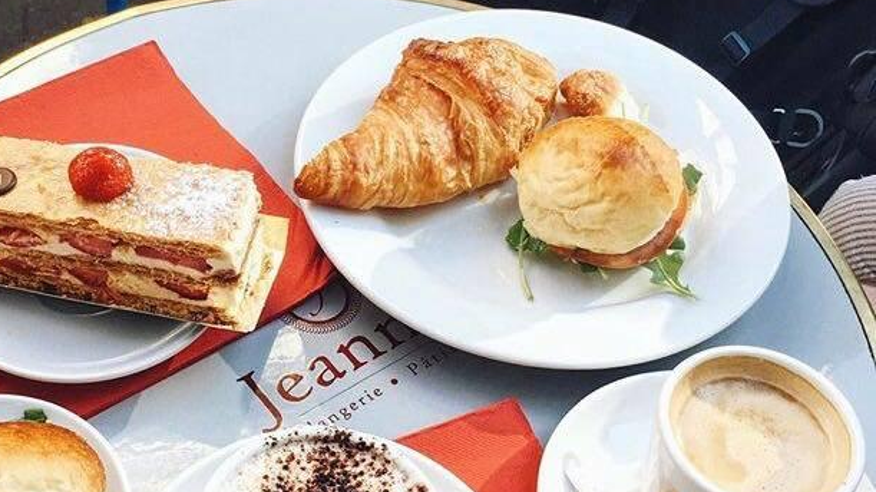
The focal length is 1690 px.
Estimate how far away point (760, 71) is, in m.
0.99
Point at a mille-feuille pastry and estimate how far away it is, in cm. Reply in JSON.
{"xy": [119, 231], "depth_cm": 68.3}
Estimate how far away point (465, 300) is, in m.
0.72
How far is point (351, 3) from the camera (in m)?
0.86
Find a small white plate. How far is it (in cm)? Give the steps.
Pixel: (475, 225)
Edges: (303, 204), (789, 221)
Apparent size = sqrt((789 - 303)**2 + (221 - 204)**2) = 486 px
True size ~ 21.2 cm
Depth = focal length * true size / apparent size = 1690 * 21.2 / 486 = 73.7 cm
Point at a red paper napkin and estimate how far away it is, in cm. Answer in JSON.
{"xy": [69, 115], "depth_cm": 77.9}
